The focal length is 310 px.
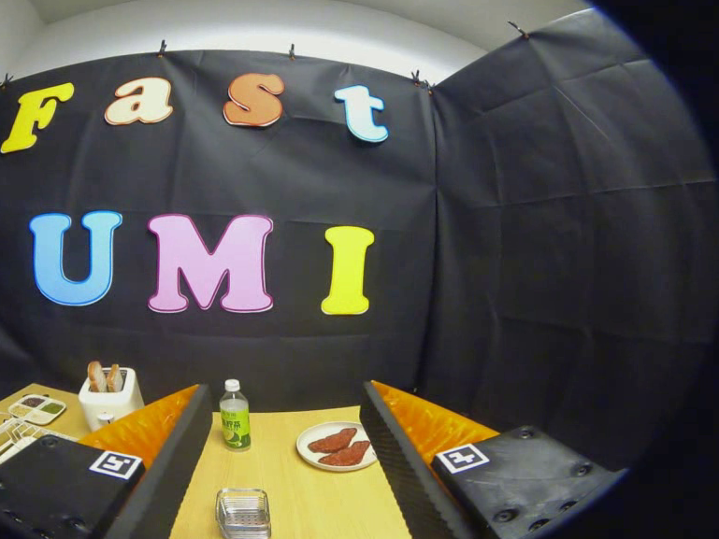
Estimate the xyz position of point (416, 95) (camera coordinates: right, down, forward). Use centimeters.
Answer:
(27.5, -78.3, 103.2)

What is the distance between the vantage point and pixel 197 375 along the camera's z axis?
730 mm

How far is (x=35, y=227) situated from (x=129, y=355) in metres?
0.543

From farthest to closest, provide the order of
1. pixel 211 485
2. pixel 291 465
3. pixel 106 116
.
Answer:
pixel 106 116 → pixel 291 465 → pixel 211 485

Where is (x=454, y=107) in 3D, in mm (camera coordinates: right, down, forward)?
(409, -694, 989)

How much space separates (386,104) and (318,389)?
44.95 inches

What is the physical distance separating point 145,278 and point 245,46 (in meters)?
1.032

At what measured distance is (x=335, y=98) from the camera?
886 millimetres

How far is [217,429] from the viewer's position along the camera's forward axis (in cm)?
60.4

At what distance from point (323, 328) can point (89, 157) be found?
0.936 meters

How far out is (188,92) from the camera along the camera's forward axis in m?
0.682

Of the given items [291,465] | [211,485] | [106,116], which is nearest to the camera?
[211,485]

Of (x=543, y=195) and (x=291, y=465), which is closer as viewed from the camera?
(x=291, y=465)

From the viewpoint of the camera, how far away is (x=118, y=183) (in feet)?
2.040

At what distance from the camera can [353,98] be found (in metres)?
0.919

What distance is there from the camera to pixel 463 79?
3.036 feet

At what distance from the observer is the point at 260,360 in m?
0.805

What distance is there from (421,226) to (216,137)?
2.381 ft

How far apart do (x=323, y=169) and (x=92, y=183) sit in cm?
70.2

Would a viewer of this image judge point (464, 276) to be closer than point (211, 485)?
No

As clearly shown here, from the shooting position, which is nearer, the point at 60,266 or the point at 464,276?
the point at 60,266

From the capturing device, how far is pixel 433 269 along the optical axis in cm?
105.0

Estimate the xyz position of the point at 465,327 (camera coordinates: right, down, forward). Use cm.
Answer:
(35.8, 21.5, 96.2)
